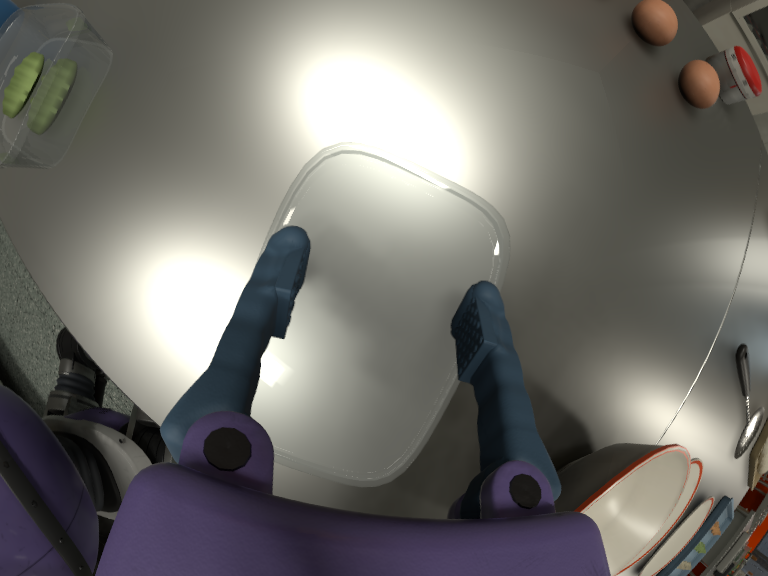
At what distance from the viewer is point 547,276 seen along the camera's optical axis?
0.162 metres

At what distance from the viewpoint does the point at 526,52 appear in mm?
145

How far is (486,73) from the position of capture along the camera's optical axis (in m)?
0.145

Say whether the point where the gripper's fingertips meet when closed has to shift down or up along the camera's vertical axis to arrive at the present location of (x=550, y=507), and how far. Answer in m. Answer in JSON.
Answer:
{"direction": "down", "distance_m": 0.052}

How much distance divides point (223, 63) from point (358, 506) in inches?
10.78

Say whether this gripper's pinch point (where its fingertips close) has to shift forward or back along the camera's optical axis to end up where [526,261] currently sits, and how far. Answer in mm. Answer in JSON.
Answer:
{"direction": "forward", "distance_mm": 24}

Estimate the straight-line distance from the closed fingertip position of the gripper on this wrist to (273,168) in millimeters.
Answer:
78

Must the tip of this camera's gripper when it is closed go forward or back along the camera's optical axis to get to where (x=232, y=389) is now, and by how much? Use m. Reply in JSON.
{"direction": "back", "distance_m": 0.074}

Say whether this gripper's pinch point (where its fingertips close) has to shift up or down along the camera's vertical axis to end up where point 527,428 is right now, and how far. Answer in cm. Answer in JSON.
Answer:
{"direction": "down", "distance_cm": 4.1}

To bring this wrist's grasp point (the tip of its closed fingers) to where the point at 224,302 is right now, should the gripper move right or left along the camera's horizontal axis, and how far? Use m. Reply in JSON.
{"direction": "left", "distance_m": 0.080}

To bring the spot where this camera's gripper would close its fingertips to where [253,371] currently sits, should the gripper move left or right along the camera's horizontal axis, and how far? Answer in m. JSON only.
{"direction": "left", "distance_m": 0.033}

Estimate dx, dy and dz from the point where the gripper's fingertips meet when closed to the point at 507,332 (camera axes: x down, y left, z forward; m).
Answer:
(0.019, -0.047, -0.021)

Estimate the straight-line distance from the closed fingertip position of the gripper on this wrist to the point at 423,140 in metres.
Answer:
0.075

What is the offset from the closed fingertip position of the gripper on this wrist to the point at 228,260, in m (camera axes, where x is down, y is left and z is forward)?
(-0.012, 0.077, 0.007)

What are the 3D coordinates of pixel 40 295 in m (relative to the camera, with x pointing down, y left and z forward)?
(0.033, 1.505, 0.806)

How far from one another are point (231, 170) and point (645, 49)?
33.9cm

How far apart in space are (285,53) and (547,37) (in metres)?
0.166

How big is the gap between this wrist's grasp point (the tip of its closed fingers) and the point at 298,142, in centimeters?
8.1

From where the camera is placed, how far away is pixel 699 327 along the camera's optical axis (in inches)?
7.42

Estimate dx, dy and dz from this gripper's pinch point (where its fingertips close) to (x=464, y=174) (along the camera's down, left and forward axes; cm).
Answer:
(-5.6, -4.0, 1.5)
